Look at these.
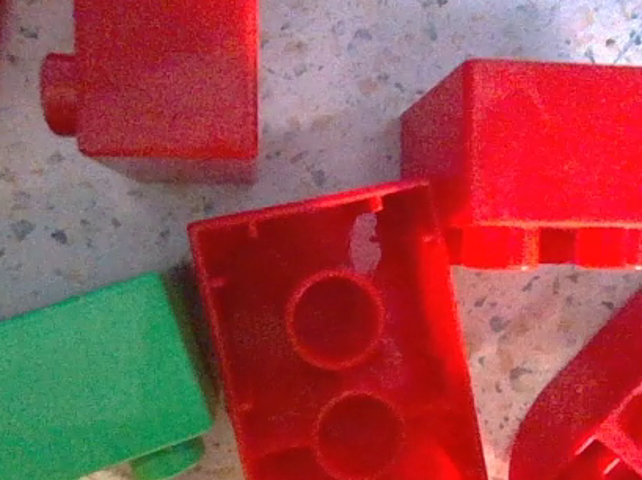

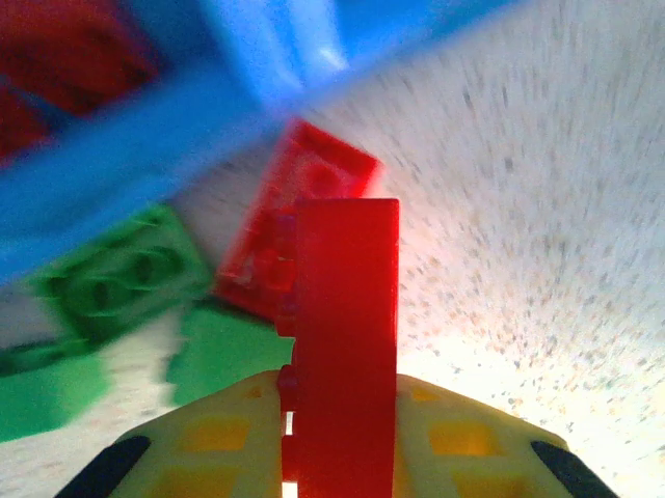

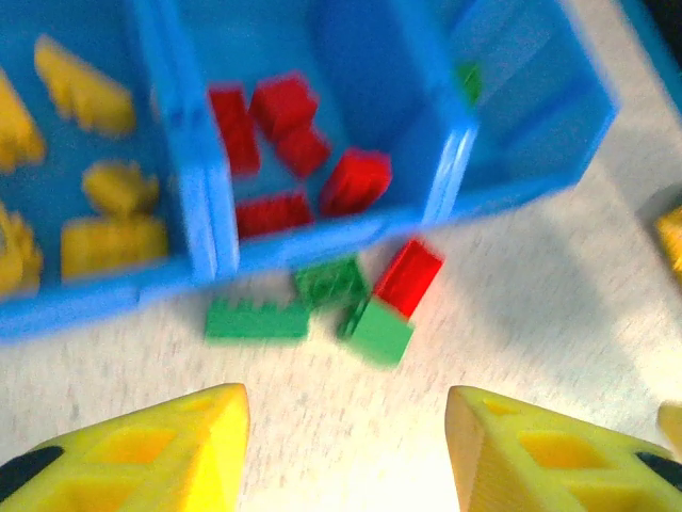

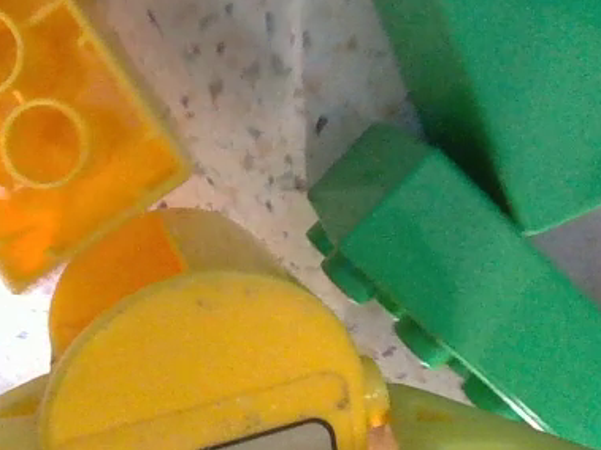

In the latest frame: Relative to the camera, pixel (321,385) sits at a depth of 7.3cm.
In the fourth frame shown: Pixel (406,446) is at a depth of 7.5cm.
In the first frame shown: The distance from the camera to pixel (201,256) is 7.6cm.
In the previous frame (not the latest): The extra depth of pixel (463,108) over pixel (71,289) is 4.6cm.
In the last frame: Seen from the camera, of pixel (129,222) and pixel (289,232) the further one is pixel (289,232).
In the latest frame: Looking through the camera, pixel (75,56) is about 8.6cm away.
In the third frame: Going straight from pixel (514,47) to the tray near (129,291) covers 36.2cm.
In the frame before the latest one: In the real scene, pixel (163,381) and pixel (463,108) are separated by 25.0cm, point to point.
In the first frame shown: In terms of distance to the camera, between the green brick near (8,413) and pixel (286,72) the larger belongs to pixel (286,72).
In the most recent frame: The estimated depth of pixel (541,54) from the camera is 8.4cm.
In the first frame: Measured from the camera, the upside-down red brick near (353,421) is 8.0cm away.
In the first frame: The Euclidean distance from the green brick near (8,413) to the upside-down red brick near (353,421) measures 4.2cm.
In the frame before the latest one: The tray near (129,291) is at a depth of 21.7cm.
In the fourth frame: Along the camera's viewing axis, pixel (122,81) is 8.4cm out.
